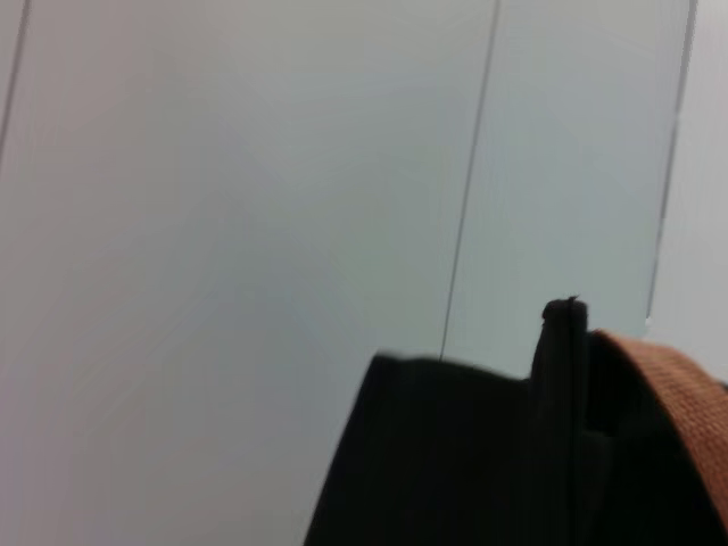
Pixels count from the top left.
deeper of the surface at <579, 236> and the surface at <246, 379>: the surface at <579, 236>
depth to the surface at <36, 54>: 0.410 m
depth of the surface at <427, 349>: 0.648 m
the surface at <340, 217>/the surface at <666, 304> farther from lens: the surface at <666, 304>
